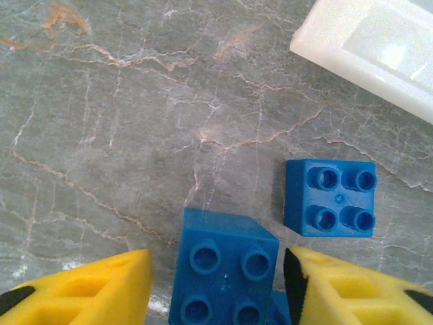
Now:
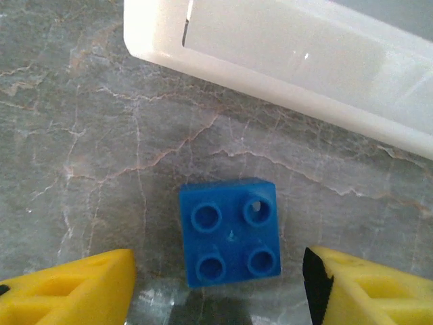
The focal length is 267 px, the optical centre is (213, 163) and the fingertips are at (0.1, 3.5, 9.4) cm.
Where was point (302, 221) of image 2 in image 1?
[378, 204]
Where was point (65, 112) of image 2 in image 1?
[207, 89]
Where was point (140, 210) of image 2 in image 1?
[253, 176]
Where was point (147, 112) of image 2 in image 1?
[270, 98]
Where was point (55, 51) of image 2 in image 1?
[207, 42]
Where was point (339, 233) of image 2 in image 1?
[406, 219]
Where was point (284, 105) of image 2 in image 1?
[400, 104]
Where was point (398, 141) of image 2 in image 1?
out of view
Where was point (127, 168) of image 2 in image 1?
[248, 140]
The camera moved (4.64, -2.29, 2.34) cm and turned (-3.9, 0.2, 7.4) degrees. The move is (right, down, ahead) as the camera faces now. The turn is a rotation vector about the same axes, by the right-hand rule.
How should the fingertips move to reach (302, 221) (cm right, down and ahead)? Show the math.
Match in image 1: (378, 204)
Lens distortion: small
Corrected for the turn = (378, 204) rotated by (3.9, -0.2, -7.4) degrees = (379, 164)
Parallax in x = 379 − 302 = 77 px
Pixels from centre = 379 − 213 = 166 px
Depth = (focal length × move right − pixels from centre × move ahead) ÷ parallax = (267 × 4.64 − 166 × 2.34) ÷ 77 = (1238.88 − 388.44) ÷ 77 = 850.44 ÷ 77 = 11.0 cm
Right of the camera = (x − centre x) × depth ÷ focal length = (302 − 213) × 11.0 ÷ 267 = 3.7 cm
Down from the camera = (y − centre y) × depth ÷ focal length = (221 − 163) × 11.0 ÷ 267 = 2.4 cm
From the fingertips = (right, down, depth) − fingertips = (3.7, 2.4, 11.0) − (0.1, 3.5, 9.4) = (3.6, -1.1, 1.6) cm
Would closing now pinch that exact spot? no
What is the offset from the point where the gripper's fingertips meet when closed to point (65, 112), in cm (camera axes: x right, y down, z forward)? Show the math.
Match in image 1: (207, 89)
Lens distortion: small
Corrected for the turn = (207, 89) rotated by (3.9, -0.2, -7.4) degrees = (195, 71)
Parallax in x = 195 − 65 = 130 px
Pixels from centre = 195 − 213 = -18 px
Depth = (focal length × move right − pixels from centre × move ahead) ÷ parallax = (267 × 4.64 − (-18) × 2.34) ÷ 130 = (1238.88 − (-42.12)) ÷ 130 = 1281 ÷ 130 = 9.9 cm
Right of the camera = (x − centre x) × depth ÷ focal length = (65 − 213) × 9.9 ÷ 267 = -5.5 cm
Down from the camera = (y − centre y) × depth ÷ focal length = (112 − 163) × 9.9 ÷ 267 = -1.9 cm
From the fingertips = (right, down, depth) − fingertips = (-5.5, -1.9, 9.9) − (0.1, 3.5, 9.4) = (-5.6, -5.4, 0.5) cm
Would closing now pinch that exact spot? no
